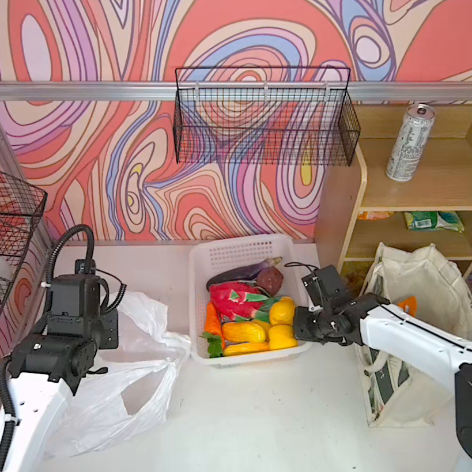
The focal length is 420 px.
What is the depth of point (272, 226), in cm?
125.7
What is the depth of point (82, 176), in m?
1.11
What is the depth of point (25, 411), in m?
0.47
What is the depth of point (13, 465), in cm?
42.9
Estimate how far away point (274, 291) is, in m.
1.04
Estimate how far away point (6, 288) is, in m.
0.74
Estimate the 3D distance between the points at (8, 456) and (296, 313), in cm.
55.9
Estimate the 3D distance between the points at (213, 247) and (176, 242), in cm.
22.1
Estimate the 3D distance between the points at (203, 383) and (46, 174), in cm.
67.5
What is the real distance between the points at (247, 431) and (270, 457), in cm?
6.7
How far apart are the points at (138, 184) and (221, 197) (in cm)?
22.7
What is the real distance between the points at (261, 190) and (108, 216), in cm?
44.3
